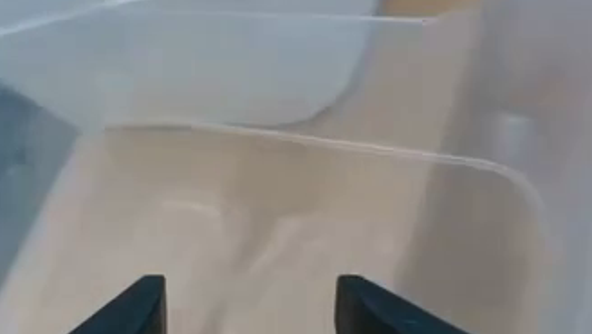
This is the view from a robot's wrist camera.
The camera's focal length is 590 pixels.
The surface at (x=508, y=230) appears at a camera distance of 13 in.
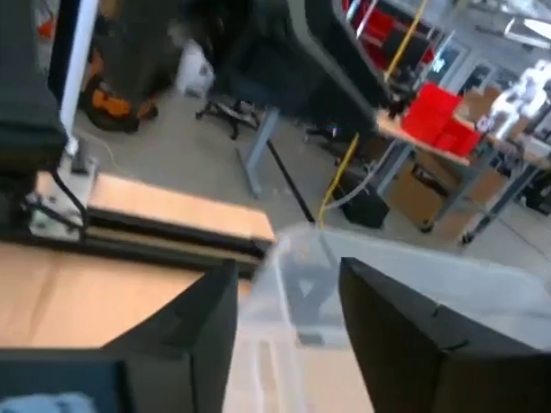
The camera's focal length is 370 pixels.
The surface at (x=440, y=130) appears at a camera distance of 100 in.
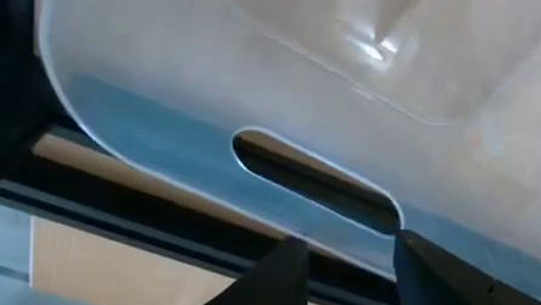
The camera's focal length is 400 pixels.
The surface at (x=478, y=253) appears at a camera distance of 8 in.
